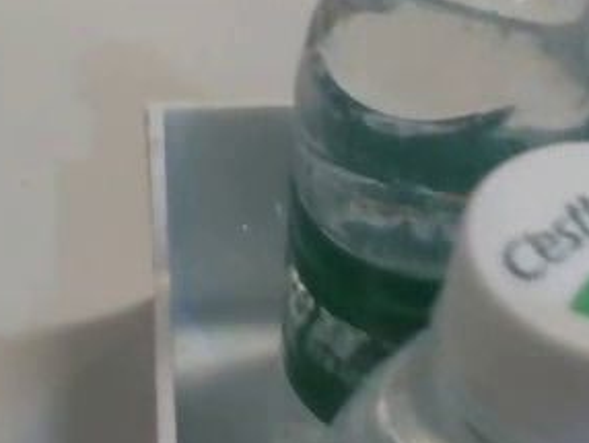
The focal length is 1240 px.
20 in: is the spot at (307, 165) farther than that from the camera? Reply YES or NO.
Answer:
NO.
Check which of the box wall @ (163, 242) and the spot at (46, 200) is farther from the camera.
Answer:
Out of the box wall @ (163, 242) and the spot at (46, 200), the one further from the camera is the spot at (46, 200).
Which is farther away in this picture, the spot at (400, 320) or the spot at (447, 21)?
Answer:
Of the spot at (400, 320) and the spot at (447, 21), the more distant from the viewpoint is the spot at (400, 320).
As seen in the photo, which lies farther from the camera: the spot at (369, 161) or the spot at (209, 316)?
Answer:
In this photo, of the spot at (369, 161) and the spot at (209, 316), the more distant one is the spot at (209, 316).
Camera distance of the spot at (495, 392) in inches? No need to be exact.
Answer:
Along the camera's viewing axis, the spot at (495, 392) is 5 in out.
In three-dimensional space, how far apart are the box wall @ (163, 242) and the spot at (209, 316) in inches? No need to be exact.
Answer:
The Euclidean distance from the box wall @ (163, 242) to the spot at (209, 316) measures 3 in.
